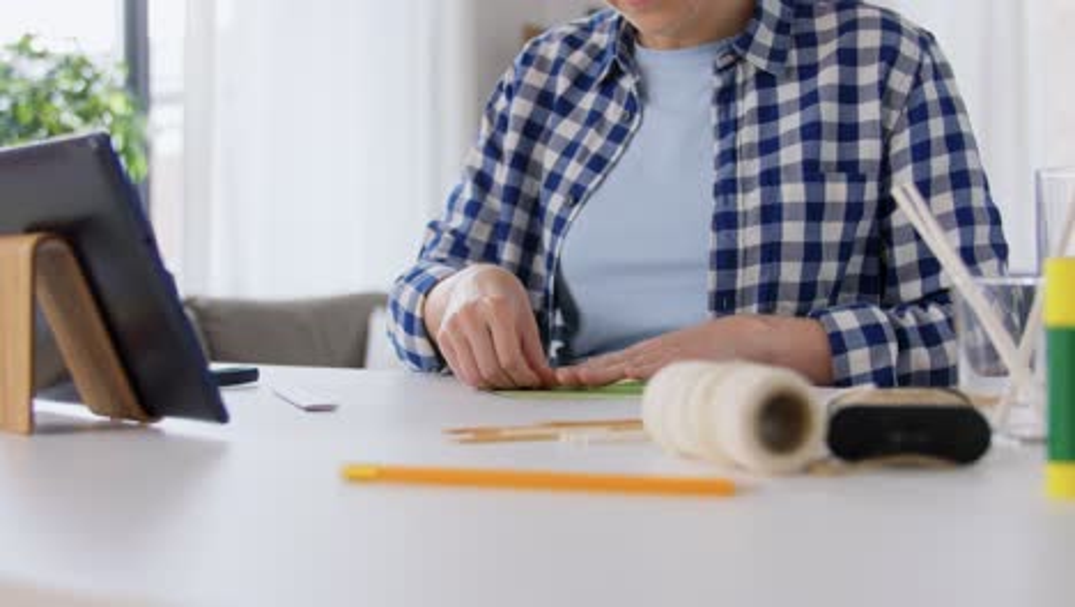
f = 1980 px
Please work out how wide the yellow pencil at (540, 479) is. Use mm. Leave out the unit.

6

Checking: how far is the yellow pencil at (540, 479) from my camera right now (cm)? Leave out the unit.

88.5

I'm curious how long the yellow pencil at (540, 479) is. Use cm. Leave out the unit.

17.5

